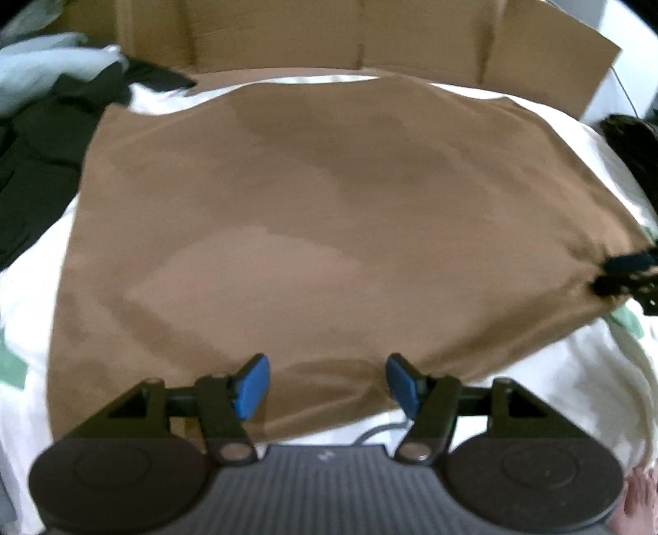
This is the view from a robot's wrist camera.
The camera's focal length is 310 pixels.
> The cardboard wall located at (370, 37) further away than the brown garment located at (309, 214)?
yes
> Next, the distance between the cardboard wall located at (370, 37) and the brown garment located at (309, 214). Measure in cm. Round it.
38 cm
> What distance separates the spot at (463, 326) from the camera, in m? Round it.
0.16 m
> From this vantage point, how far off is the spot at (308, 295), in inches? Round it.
7 in
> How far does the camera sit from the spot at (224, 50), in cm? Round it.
33 cm
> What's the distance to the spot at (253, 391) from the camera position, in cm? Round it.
11 cm
